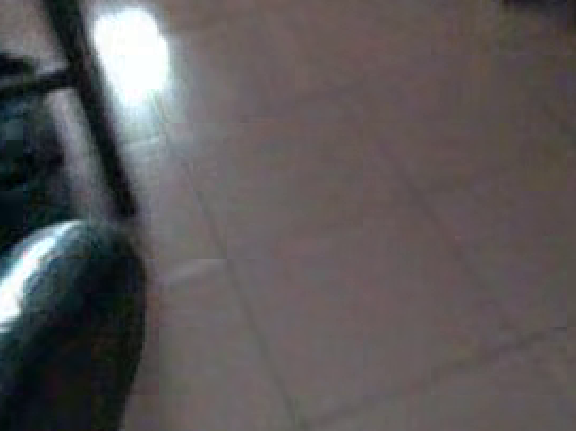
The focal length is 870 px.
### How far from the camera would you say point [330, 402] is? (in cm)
95 centimetres

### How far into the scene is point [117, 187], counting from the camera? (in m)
1.14 metres

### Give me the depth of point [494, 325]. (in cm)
100 centimetres

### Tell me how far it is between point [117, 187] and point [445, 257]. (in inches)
17 inches

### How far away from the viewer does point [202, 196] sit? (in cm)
120 centimetres

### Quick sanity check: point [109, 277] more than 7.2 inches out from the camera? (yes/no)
no

